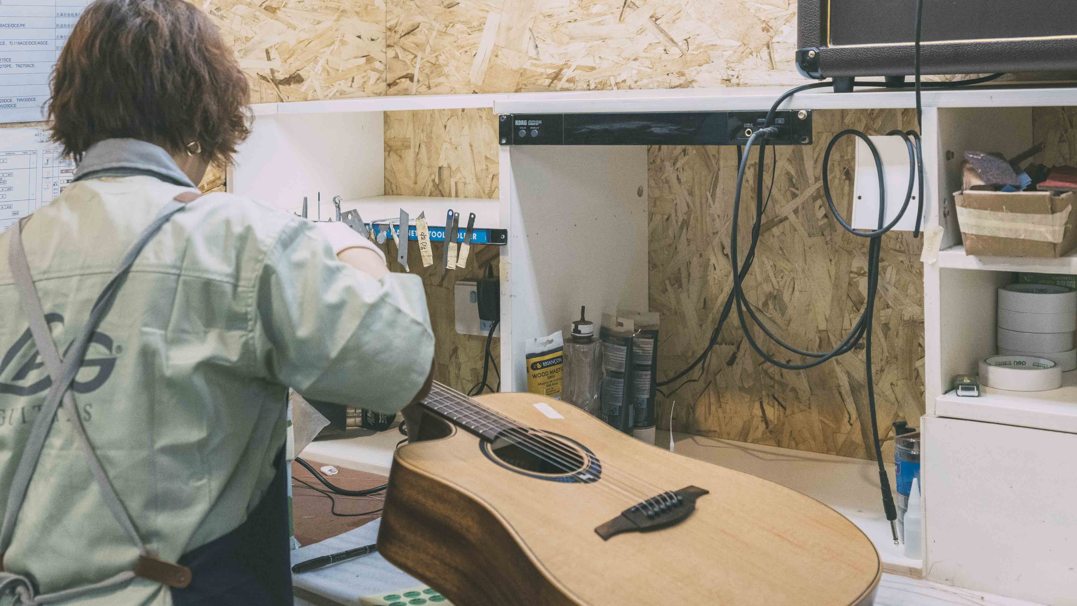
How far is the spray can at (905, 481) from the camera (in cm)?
164.8
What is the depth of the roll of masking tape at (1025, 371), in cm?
151.2
